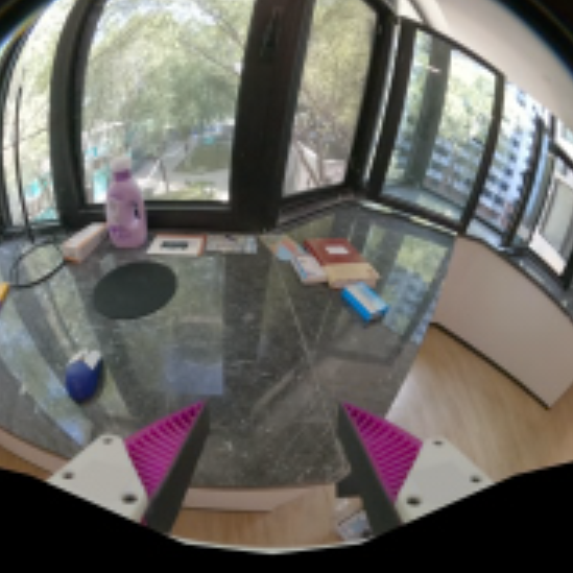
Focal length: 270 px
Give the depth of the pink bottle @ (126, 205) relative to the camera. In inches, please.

25.0

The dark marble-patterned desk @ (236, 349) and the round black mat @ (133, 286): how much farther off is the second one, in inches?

3.3

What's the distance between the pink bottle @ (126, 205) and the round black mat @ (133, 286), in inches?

9.5

